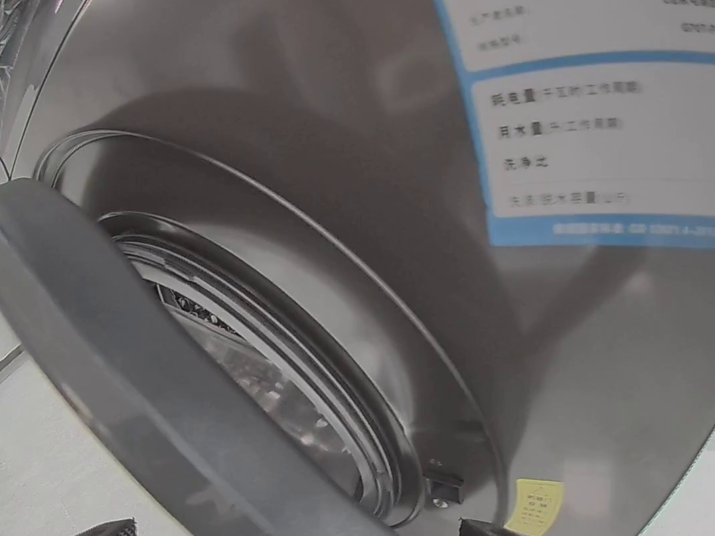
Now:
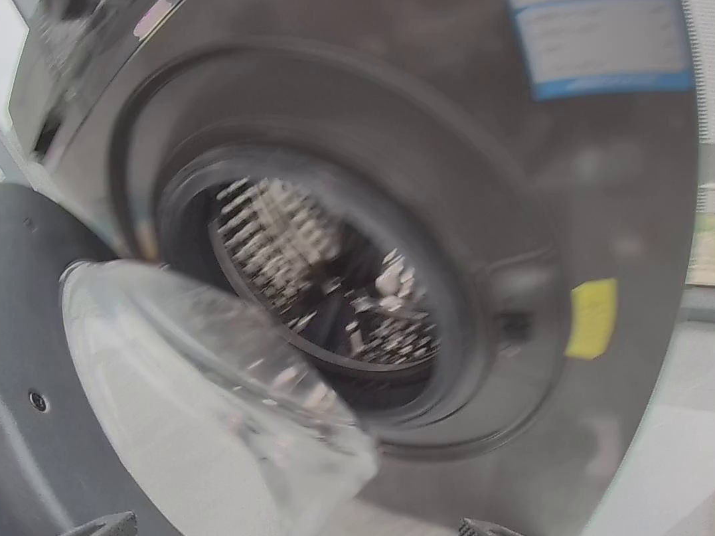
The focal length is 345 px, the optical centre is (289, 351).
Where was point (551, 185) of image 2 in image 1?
[495, 372]
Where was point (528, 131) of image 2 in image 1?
[465, 298]
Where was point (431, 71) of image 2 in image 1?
[318, 191]
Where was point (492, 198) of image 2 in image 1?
[411, 368]
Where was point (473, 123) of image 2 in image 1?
[382, 273]
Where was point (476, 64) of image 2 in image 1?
[386, 186]
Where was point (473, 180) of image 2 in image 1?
[385, 343]
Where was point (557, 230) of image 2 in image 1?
[499, 421]
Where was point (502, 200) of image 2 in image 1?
[425, 373]
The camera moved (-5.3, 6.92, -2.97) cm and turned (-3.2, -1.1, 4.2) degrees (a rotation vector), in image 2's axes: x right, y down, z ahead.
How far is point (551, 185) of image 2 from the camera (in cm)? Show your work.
In image 1: (495, 372)
Lens distortion: too large to triangulate
Estimated depth ≈ 12.0 cm
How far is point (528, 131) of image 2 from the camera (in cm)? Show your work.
In image 1: (465, 298)
Lens distortion: too large to triangulate
Estimated depth ≈ 11.0 cm
